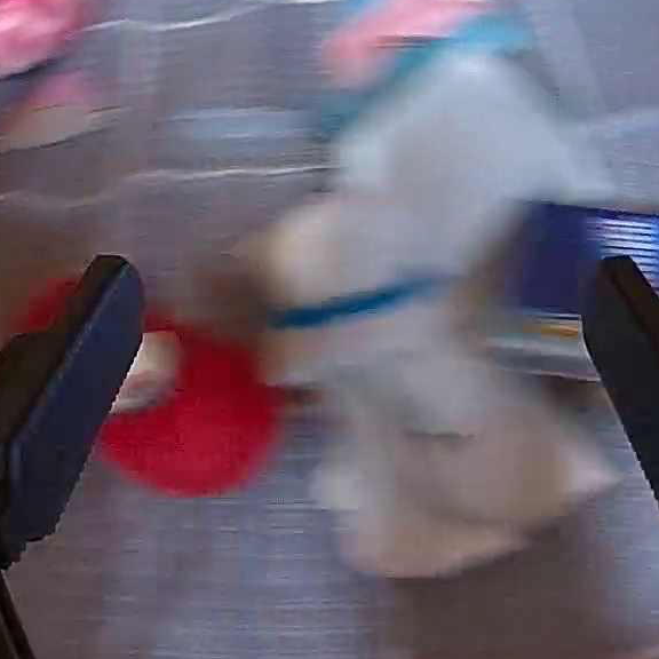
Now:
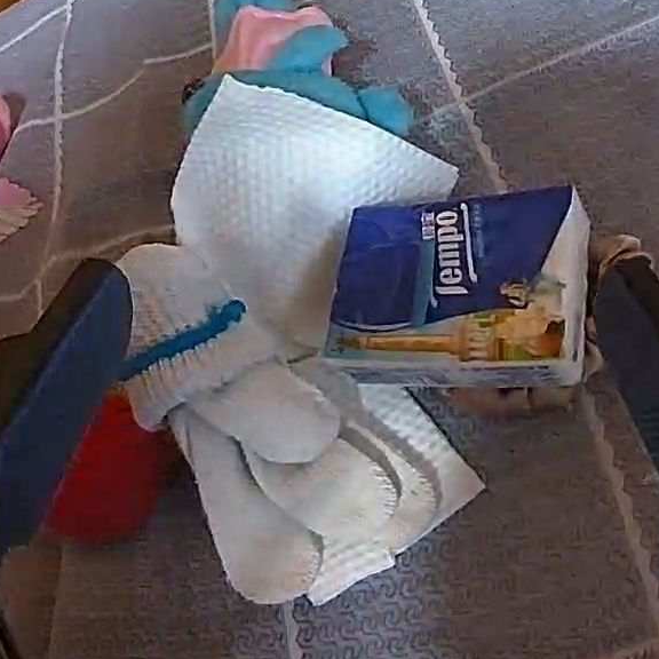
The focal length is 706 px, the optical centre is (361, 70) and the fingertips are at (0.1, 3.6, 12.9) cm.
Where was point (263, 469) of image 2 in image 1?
[406, 438]
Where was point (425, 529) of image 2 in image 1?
[553, 512]
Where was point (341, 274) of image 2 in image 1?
[523, 257]
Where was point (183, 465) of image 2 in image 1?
[317, 425]
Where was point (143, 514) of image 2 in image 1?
[244, 474]
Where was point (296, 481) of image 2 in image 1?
[436, 453]
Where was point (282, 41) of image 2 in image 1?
[464, 19]
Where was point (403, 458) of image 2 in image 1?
[541, 442]
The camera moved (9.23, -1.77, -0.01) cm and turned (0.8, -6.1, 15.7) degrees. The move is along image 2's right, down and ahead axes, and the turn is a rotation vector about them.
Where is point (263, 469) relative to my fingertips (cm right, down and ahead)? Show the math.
Same point in image 1: (406, 438)
Lens distortion: too large to triangulate
Estimated depth ~ 17.8 cm
Right of the camera ~ -2.8 cm
Down from the camera ~ 11.4 cm
Offset = (right, down, depth) - fingertips = (-2.8, 11.4, 17.8) - (0.1, 3.6, 12.9) = (-2.9, 7.8, 4.9) cm
If I closed now, would that point be between the fingertips? no
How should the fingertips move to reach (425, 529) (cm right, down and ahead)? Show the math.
Same point in image 1: (553, 512)
Lens distortion: too large to triangulate
Estimated depth ~ 17.1 cm
Right of the camera ~ 1.8 cm
Down from the camera ~ 13.2 cm
Offset = (right, down, depth) - fingertips = (1.8, 13.2, 17.1) - (0.1, 3.6, 12.9) = (1.7, 9.6, 4.2) cm
If I closed now, would that point be between the fingertips? no
